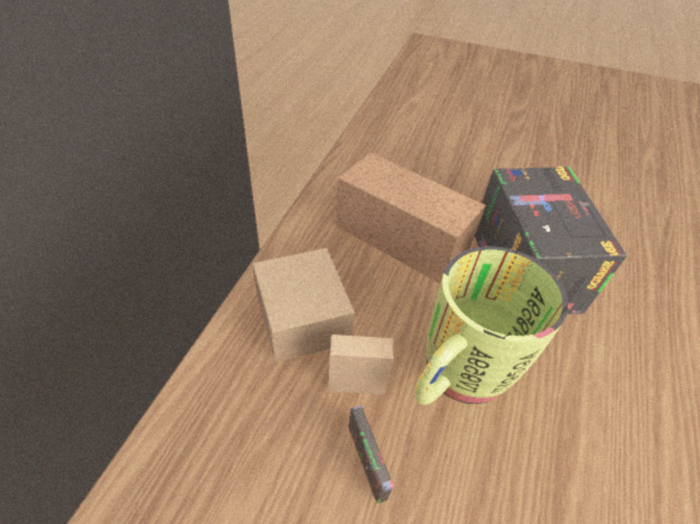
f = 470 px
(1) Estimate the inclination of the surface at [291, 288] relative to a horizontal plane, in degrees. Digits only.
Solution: 0
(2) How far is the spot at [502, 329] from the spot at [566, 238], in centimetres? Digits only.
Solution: 8.4
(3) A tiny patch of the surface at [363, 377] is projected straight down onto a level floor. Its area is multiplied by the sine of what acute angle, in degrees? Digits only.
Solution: 0
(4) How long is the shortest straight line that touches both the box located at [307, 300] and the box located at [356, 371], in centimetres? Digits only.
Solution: 2.0
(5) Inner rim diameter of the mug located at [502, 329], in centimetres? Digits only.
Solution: 6.9
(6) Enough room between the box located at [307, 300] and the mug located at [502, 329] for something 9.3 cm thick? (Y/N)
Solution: N
